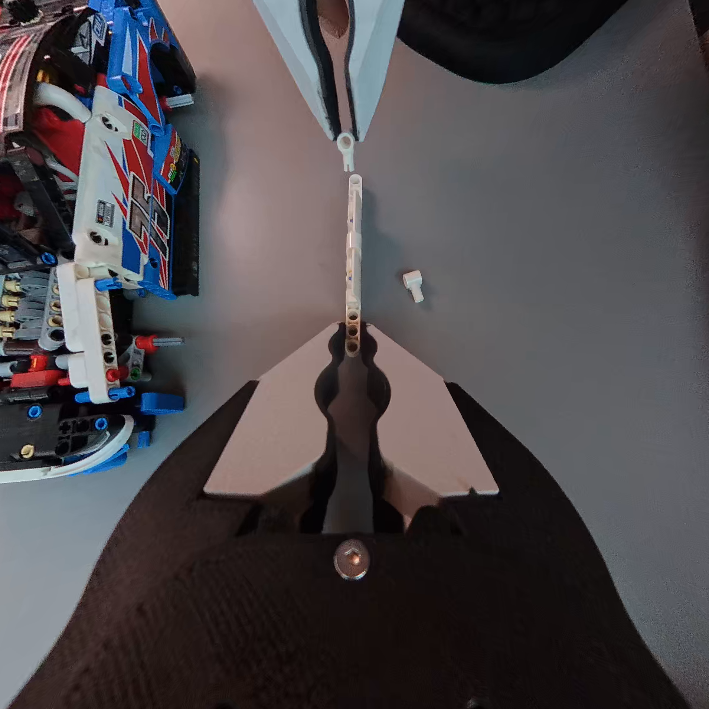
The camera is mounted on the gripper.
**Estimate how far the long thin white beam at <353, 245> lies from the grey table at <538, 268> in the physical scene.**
Around 9.5 cm.

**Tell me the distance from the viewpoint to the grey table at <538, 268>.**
Around 15.4 cm.

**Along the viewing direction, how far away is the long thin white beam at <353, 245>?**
Around 15.1 cm.

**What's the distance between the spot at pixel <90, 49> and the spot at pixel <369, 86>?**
Around 14.5 cm.

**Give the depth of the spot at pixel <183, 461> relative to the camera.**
Around 7.0 cm.

